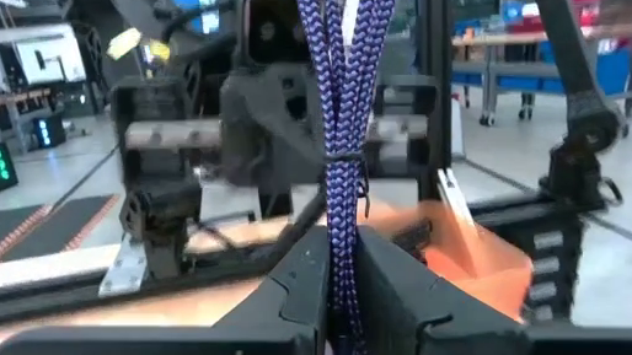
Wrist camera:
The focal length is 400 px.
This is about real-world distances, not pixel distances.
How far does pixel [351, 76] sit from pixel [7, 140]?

5917 millimeters.

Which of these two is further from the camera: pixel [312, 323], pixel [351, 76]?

Pixel [351, 76].

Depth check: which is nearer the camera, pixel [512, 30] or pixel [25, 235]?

Pixel [25, 235].

